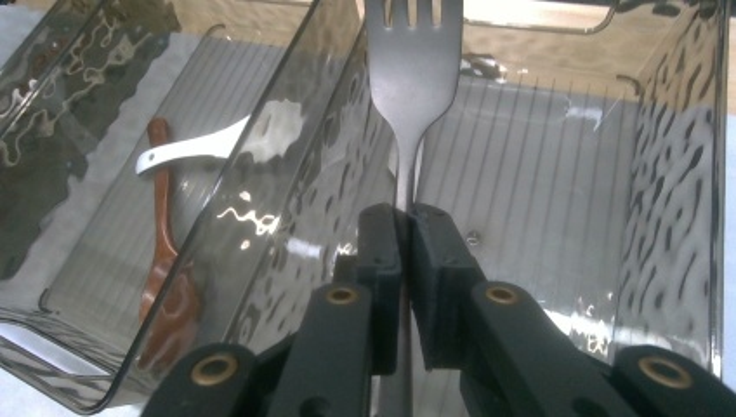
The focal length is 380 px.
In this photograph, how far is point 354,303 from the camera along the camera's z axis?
0.215 ft

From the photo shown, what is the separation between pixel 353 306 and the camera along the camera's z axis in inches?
2.55

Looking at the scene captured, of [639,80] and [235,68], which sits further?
[235,68]

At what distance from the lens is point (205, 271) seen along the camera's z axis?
173 millimetres

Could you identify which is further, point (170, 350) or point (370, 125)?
point (370, 125)

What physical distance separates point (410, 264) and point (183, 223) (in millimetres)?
211

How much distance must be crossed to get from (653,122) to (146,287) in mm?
298

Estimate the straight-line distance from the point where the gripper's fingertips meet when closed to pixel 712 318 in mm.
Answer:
100

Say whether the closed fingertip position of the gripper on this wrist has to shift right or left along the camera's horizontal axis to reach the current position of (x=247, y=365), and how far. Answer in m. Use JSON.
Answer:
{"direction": "left", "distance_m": 0.026}

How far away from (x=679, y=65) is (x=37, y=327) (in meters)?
0.37

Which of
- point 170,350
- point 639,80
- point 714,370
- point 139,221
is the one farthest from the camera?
point 139,221

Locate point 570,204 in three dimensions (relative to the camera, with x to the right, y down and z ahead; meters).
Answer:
(0.113, -0.003, 0.210)

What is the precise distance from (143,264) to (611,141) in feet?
0.99

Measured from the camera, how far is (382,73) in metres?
0.09

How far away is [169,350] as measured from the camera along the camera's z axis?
16.2 centimetres

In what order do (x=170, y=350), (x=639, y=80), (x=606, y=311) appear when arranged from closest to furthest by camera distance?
(x=170, y=350)
(x=606, y=311)
(x=639, y=80)

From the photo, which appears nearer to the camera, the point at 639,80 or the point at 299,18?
the point at 639,80

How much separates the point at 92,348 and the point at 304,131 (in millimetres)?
174

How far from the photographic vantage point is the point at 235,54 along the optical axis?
0.30m

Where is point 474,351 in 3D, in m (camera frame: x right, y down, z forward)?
(0.019, 0.025, 0.067)

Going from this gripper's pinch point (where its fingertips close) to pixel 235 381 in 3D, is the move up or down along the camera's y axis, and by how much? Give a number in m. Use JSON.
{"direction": "down", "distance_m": 0.017}

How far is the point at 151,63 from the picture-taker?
306 mm

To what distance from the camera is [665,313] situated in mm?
140

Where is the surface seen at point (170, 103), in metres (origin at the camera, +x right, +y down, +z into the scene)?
(-0.156, -0.084, 0.298)

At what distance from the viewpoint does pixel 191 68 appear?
0.31m

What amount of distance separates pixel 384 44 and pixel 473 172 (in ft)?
0.51

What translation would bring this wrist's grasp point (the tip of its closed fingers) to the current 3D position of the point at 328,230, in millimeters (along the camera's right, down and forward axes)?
(-30, 5, 96)
